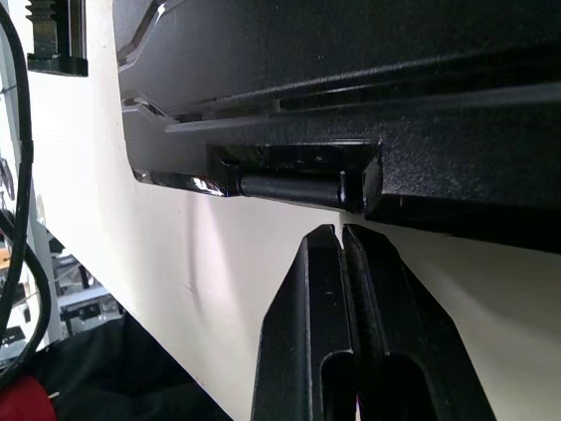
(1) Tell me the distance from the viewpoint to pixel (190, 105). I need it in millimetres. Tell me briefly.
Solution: In camera coordinates, pixel (190, 105) has a depth of 102 millimetres.
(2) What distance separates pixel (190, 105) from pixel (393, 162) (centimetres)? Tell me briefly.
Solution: Measured in 3D, the distance from pixel (190, 105) to pixel (393, 162) is 6.0 centimetres.
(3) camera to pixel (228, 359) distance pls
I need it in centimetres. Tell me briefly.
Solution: The distance between the lens and pixel (228, 359) is 16.6 centimetres.
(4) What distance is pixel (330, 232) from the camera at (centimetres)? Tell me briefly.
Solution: Pixel (330, 232) sits 8.1 centimetres from the camera.
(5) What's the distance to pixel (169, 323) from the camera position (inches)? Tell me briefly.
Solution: In this image, the depth of pixel (169, 323) is roughly 8.3 inches.
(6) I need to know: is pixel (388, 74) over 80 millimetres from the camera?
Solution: no
